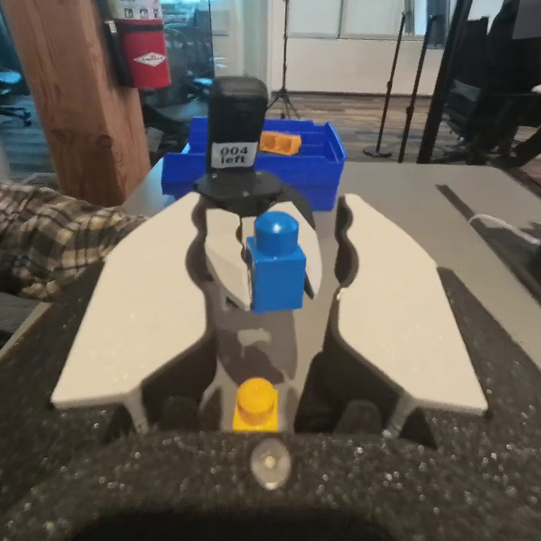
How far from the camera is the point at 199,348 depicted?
0.07m

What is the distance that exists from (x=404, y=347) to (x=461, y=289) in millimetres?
26

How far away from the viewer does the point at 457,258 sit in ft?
1.59

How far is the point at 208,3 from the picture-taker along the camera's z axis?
370.3 cm

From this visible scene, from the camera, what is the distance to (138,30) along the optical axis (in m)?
0.66

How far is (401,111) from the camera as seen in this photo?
13.574 feet

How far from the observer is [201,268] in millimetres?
104

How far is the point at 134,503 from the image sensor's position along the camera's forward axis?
5.0 centimetres

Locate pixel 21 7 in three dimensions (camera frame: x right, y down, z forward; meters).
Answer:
(-0.479, -0.509, 0.607)

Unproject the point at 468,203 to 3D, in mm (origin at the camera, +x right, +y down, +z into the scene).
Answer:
(359, -126, 613)

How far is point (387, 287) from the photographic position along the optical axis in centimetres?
8.6

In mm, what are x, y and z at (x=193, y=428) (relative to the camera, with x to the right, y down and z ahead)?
(-12, 25, 60)

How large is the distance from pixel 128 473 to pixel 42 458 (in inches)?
0.63

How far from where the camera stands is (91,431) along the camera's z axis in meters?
0.06
